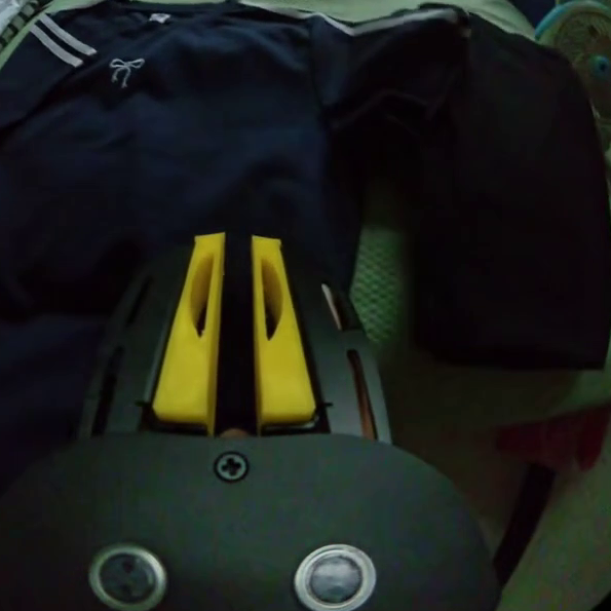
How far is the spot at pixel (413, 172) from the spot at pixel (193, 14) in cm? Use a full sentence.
The vector from the spot at pixel (413, 172) to the spot at pixel (193, 14) has a length of 33.7 cm.
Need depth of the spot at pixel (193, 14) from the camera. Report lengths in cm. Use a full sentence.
The depth of the spot at pixel (193, 14) is 21.9 cm.
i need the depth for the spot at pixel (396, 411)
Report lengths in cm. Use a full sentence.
Looking through the camera, the spot at pixel (396, 411) is about 20.6 cm away.
